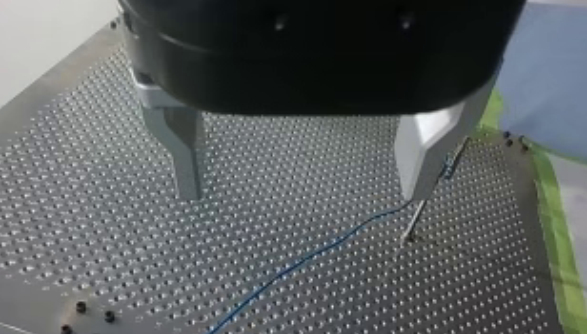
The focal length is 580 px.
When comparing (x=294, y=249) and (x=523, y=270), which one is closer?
(x=294, y=249)

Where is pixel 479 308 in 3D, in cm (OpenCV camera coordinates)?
(22.3, 17.0, 71.5)

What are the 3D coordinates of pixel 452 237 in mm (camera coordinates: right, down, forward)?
(219, 97, 815)

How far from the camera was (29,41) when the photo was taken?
175.0 centimetres

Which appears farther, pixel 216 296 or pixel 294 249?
pixel 294 249

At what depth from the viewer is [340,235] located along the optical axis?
75.9 cm

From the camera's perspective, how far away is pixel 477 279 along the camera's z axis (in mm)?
758

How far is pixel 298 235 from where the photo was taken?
737 mm

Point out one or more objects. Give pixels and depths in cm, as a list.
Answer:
- slim post (418, 218): 78.2 cm

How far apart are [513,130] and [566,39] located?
289mm

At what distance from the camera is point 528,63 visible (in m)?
1.365

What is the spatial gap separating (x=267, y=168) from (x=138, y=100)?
0.795ft

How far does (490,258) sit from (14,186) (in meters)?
0.620

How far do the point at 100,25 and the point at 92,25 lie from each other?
24 millimetres

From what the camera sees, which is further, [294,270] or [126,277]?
[294,270]

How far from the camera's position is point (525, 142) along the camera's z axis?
110.4 cm

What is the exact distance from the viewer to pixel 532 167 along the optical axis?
40.82 inches

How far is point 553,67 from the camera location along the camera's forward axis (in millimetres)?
1352
